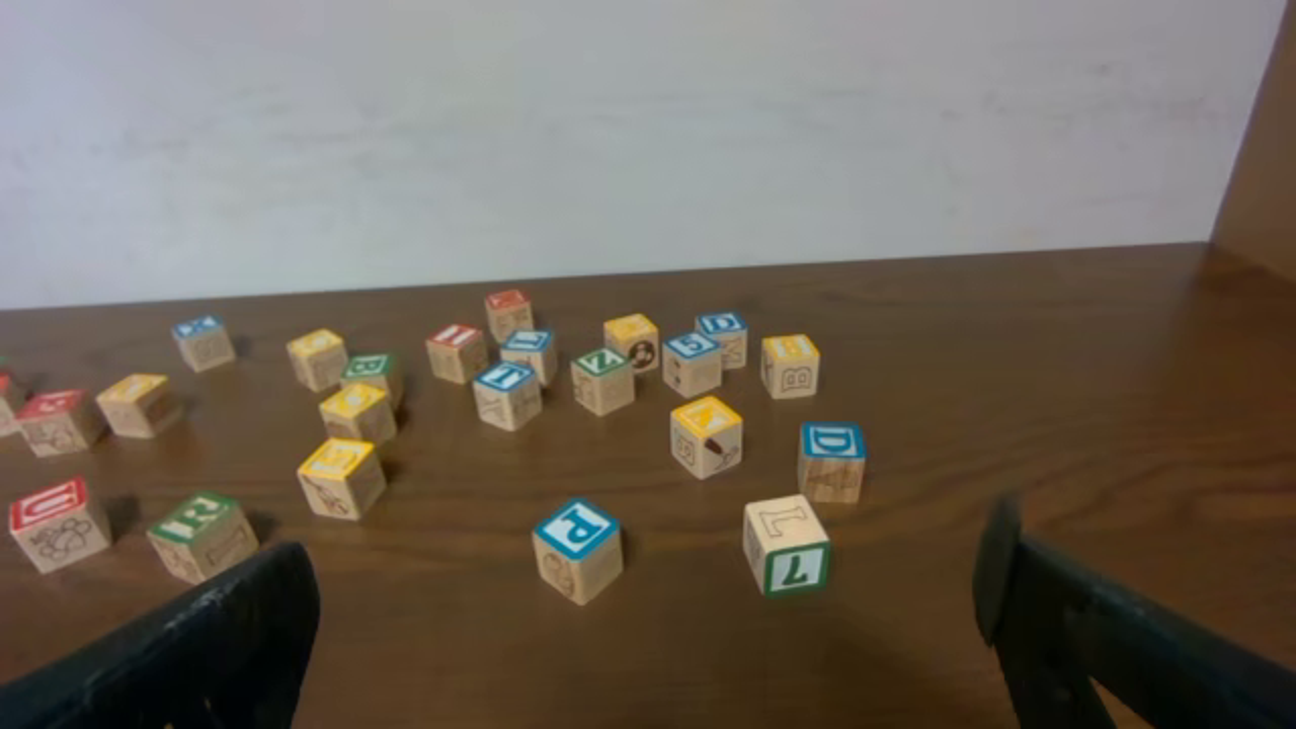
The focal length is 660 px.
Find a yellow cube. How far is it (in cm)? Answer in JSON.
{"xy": [703, 422], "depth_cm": 36.4}
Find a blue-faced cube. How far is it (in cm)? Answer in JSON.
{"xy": [507, 385], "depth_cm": 40.4}
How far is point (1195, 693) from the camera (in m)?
0.060
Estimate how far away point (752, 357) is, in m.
0.479
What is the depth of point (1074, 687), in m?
0.081
